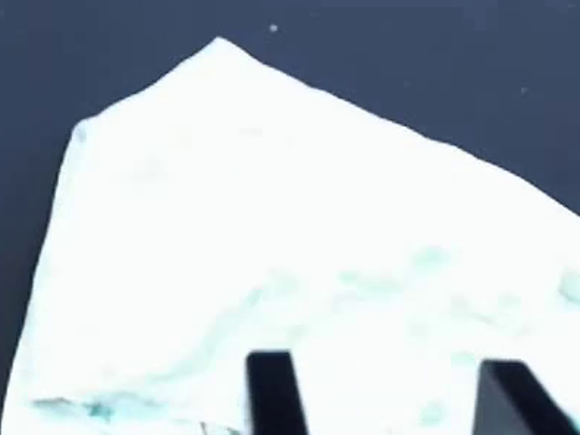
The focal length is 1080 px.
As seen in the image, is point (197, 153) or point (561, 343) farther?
point (561, 343)

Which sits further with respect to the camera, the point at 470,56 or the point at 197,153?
the point at 470,56

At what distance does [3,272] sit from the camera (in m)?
0.381

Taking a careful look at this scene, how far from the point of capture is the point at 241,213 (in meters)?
0.391

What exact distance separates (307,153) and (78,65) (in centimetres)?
8.9

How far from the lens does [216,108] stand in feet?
1.290

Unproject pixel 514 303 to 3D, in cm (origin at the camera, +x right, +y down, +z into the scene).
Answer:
(8.4, 3.3, 41.3)

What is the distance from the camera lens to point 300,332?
1.290 ft

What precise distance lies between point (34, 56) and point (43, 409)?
0.415ft

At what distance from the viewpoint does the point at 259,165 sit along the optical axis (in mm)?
394

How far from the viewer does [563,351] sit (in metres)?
0.417

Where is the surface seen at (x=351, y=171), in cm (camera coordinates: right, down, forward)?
(2.2, -1.7, 40.3)

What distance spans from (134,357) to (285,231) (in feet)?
0.234

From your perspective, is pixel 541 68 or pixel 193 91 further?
pixel 541 68

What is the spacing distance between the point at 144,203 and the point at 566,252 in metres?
0.162

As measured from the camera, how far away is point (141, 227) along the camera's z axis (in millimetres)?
384

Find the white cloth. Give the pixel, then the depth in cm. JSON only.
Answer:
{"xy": [266, 196], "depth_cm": 39.3}

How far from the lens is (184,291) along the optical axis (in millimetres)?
384
